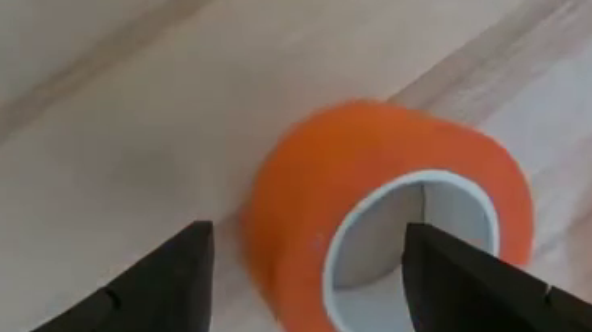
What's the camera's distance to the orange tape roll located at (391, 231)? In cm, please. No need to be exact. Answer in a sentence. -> The depth of the orange tape roll located at (391, 231) is 13 centimetres.
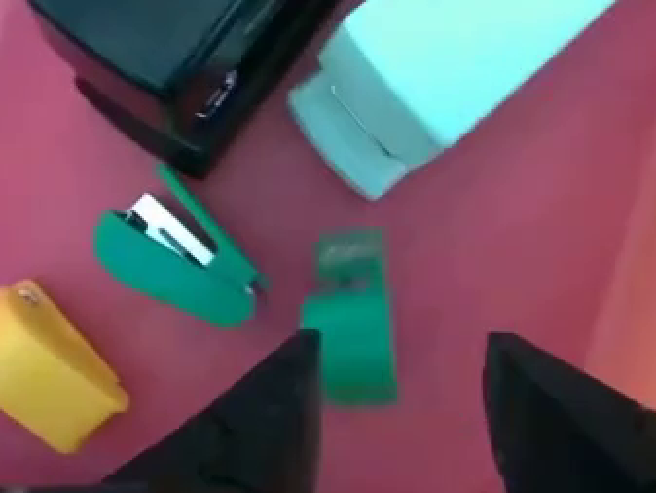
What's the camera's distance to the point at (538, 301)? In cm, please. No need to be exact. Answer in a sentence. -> The depth of the point at (538, 301) is 16 centimetres.
